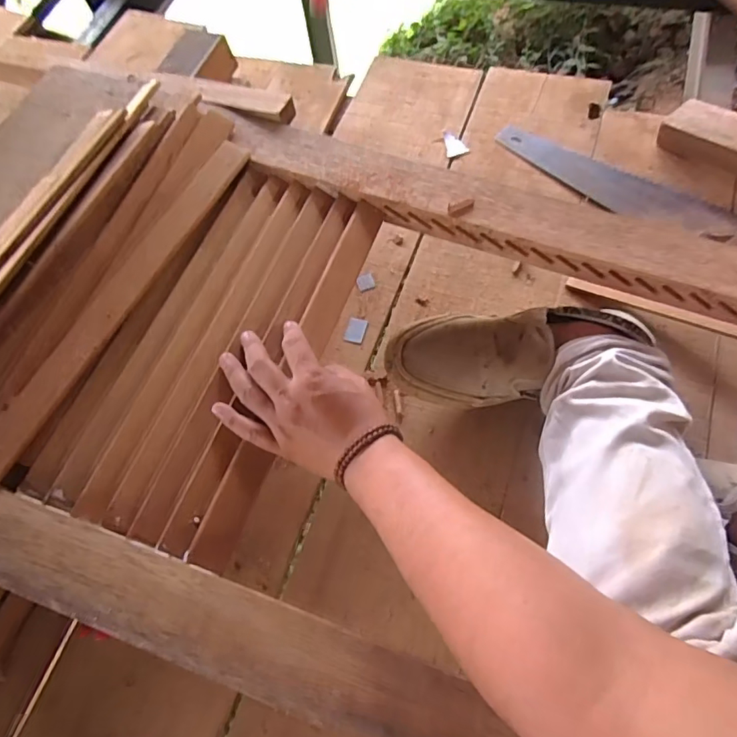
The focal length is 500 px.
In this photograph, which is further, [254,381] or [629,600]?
[254,381]

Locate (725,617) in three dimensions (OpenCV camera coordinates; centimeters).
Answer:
(21.5, 15.0, 28.8)

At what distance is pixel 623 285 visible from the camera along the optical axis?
493mm

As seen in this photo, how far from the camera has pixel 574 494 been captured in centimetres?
37.8

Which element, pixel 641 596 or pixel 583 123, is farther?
pixel 583 123

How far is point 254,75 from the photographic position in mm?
891

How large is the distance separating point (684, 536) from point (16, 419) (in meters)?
0.51

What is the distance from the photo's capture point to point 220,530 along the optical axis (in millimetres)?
399

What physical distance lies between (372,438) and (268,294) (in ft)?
0.63

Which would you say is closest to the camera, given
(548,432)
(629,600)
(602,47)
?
(629,600)

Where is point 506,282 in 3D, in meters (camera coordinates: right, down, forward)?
(0.180, -0.110, 0.656)

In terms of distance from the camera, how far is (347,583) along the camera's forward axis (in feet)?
1.62

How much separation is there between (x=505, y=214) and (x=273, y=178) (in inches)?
9.58

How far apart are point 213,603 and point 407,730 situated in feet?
0.52

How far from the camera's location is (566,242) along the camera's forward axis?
48.9 centimetres

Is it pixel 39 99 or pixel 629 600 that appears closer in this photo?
pixel 629 600

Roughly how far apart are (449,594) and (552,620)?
54mm

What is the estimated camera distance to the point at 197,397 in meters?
0.44

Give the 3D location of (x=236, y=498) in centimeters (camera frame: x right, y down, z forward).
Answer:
(-10.9, 10.9, 41.4)

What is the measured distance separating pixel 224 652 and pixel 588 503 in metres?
0.28

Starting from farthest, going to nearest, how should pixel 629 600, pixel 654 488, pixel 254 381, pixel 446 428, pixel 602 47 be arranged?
pixel 602 47
pixel 446 428
pixel 254 381
pixel 654 488
pixel 629 600

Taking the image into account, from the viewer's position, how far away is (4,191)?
538 mm

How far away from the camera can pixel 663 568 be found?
11.92 inches
